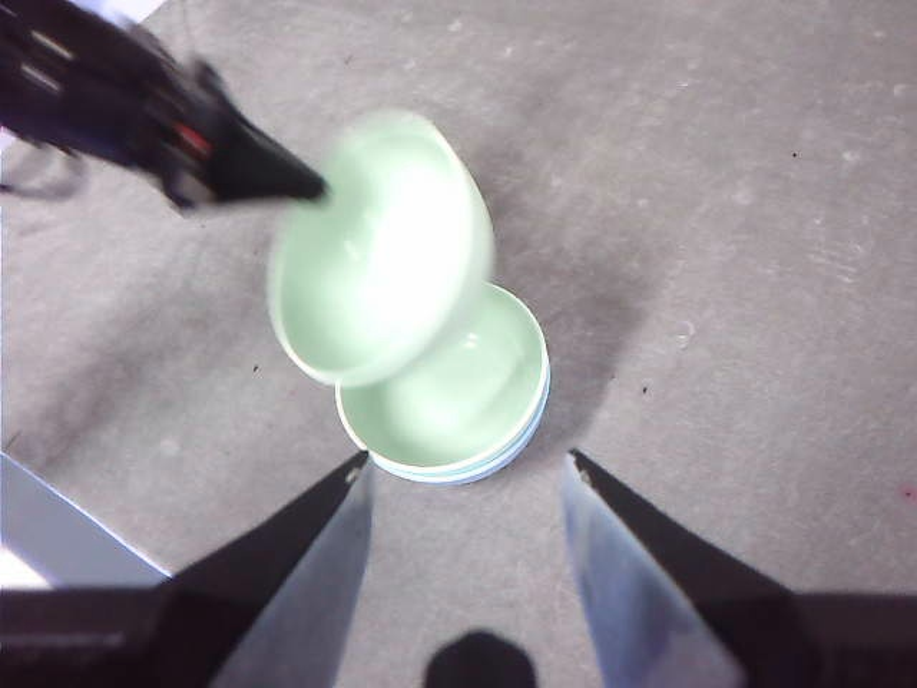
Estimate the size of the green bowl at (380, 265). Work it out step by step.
Physical size ≈ 13.9 cm
Opposite edges: (309, 375), (453, 152)
Size in pixels = √((453 - 309)² + (375 - 152)²) = 265 px
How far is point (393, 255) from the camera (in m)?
0.38
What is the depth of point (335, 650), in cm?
10.6
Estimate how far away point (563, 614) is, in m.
0.38
